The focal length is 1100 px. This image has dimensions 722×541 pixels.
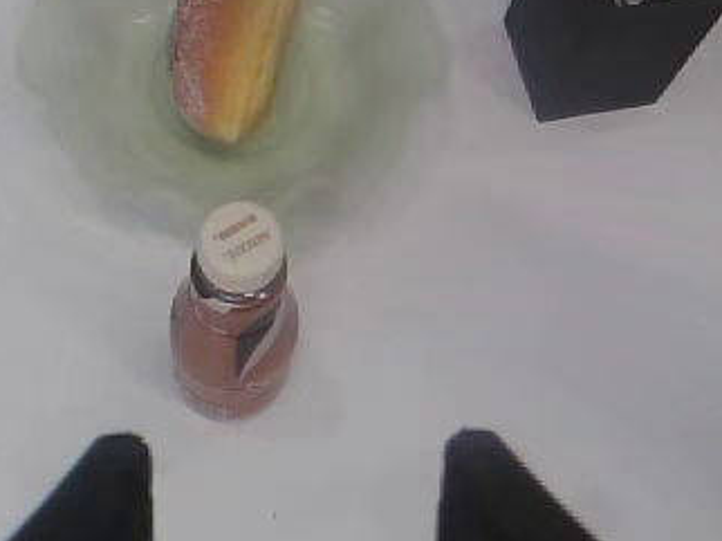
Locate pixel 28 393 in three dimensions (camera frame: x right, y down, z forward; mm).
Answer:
(-162, 60, 531)

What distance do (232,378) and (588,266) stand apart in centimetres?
21.8

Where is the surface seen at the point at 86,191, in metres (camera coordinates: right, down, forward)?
(-0.145, -0.041, 0.574)

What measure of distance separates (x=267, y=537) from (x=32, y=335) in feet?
0.501

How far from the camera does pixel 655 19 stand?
538 mm

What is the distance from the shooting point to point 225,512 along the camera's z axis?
1.716 ft

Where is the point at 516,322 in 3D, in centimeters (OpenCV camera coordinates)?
(8.0, 2.6, 57.7)

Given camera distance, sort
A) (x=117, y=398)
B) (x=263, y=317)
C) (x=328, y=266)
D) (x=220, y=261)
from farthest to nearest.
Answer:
(x=328, y=266)
(x=117, y=398)
(x=263, y=317)
(x=220, y=261)

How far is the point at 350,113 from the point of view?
598 millimetres

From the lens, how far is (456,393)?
0.559 m

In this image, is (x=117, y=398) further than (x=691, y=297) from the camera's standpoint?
No

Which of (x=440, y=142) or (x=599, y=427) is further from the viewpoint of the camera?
(x=440, y=142)

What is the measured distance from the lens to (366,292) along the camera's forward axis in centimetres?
57.3

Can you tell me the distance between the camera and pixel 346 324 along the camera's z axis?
56.5 cm

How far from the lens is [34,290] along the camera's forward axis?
1.806 feet

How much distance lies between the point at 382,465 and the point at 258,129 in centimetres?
19.1

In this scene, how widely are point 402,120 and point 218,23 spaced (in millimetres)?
106

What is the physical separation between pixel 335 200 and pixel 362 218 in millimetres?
17

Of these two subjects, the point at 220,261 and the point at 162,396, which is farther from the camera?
the point at 162,396

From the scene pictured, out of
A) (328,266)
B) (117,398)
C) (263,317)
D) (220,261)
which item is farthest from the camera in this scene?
(328,266)

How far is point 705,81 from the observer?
647 millimetres

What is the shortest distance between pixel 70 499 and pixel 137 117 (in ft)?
1.661

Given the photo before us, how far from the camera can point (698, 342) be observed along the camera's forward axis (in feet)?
1.919
